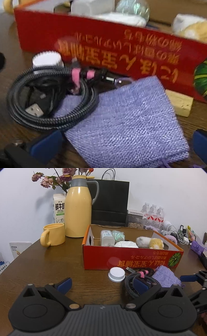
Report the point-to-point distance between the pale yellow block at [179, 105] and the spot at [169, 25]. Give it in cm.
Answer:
roughly 25 cm
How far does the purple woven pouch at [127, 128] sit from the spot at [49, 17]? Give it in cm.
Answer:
roughly 17 cm
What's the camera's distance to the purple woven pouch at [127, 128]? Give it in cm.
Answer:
roughly 16 cm
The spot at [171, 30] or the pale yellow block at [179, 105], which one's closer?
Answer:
the pale yellow block at [179, 105]
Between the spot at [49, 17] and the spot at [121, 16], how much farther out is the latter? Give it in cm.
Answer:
roughly 6 cm
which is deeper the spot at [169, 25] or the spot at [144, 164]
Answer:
the spot at [169, 25]
